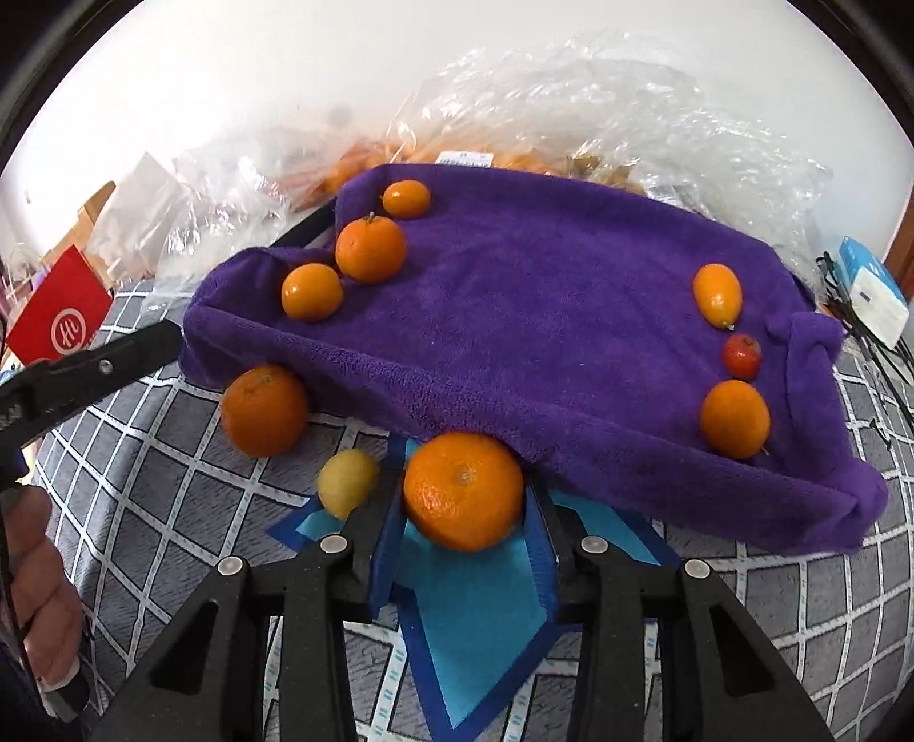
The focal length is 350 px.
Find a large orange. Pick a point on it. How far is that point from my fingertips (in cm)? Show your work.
Where the fingertips would meet: at (466, 486), depth ~ 12.9 cm
Large orange: at (464, 490), depth ~ 9.9 cm
Ahead = object depth - fingertip depth = 9.9 - 12.9 = -3.0 cm
Right of the fingertips ~ -0.1 cm
Down from the fingertips ~ -0.7 cm
Distance = sqrt(ahead**2 + right**2 + down**2) = sqrt((-3.0)**2 + (-0.1)**2 + (-0.7)**2) = 3.1 cm
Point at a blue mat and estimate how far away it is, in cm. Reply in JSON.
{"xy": [474, 617], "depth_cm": 10.0}
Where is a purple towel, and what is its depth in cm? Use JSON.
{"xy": [543, 320], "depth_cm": 17.1}
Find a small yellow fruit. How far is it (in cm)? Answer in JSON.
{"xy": [347, 481], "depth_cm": 11.0}
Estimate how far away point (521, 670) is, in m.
0.087
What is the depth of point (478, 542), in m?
0.099
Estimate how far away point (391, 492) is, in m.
0.101
